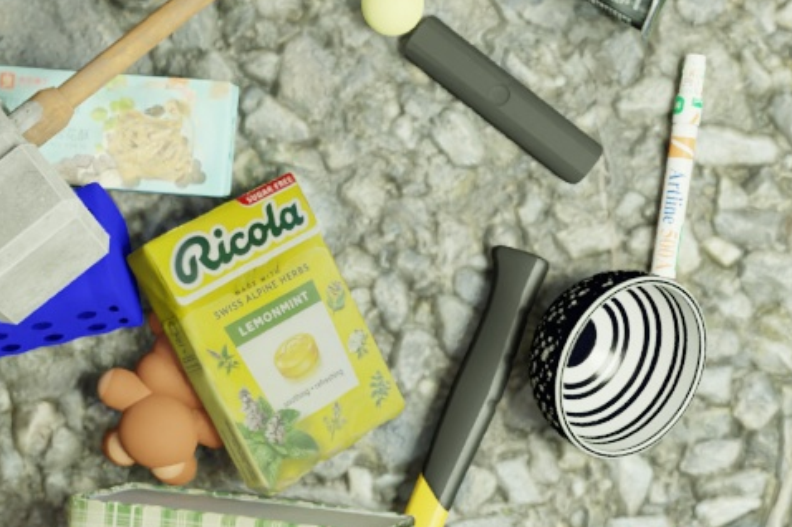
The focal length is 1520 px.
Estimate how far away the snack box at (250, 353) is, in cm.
97.8
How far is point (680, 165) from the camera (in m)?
0.989
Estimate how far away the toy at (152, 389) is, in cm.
100.6
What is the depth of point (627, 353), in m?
0.943
